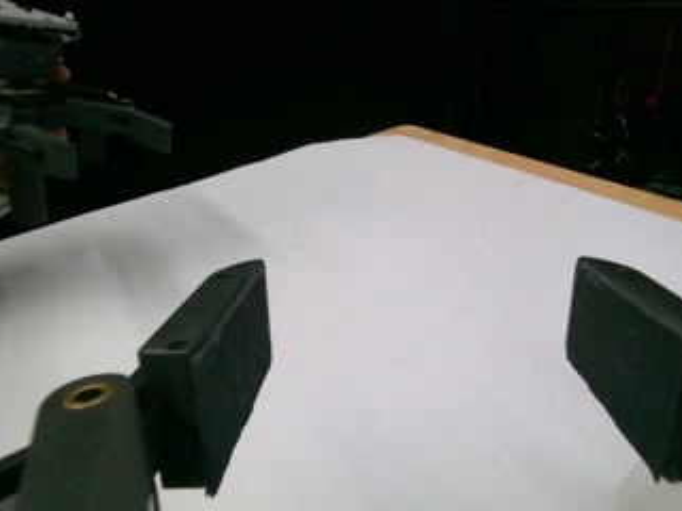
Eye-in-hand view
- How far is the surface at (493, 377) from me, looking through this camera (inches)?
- That's 10.3 in.
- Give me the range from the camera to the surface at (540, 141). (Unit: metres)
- Somewhere near 1.594 m.
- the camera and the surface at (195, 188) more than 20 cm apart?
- yes
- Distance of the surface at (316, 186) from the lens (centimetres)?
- Maybe 52.5 cm.
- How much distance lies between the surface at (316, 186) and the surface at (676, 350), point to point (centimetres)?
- Close to 47.5 cm.
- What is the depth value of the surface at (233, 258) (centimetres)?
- Estimated at 41.2 cm.
